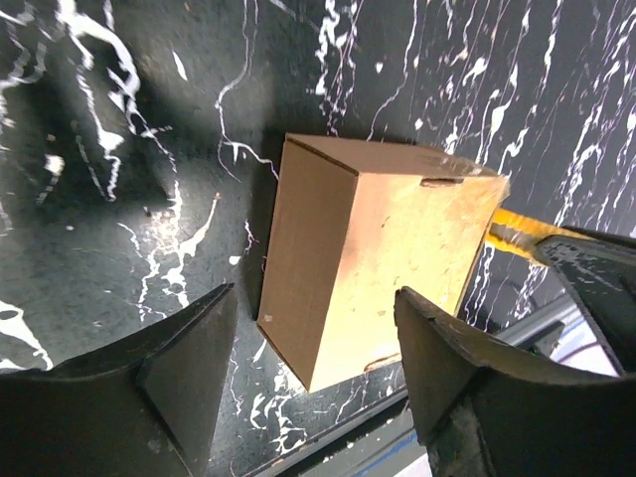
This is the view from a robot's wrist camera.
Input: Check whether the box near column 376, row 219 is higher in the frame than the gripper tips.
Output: yes
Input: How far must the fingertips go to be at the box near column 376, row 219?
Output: ~0.040 metres
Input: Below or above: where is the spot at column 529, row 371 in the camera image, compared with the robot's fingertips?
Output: below
